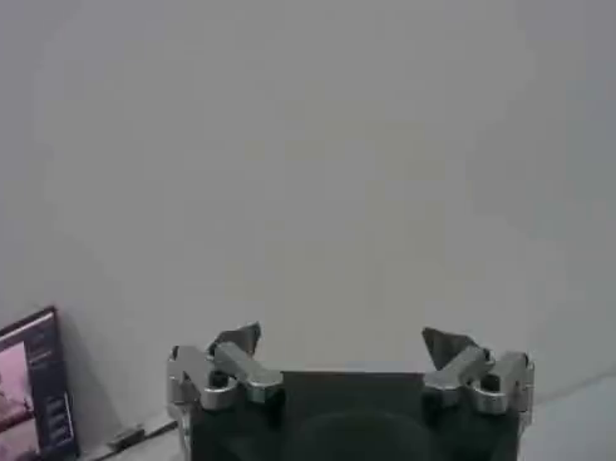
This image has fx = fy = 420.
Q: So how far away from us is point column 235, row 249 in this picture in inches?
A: About 25.2 inches
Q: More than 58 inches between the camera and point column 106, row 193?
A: No
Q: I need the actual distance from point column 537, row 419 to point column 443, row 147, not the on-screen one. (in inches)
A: About 15.9 inches
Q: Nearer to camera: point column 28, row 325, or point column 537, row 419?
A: Point column 537, row 419
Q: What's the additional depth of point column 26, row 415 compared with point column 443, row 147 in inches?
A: About 3.5 inches
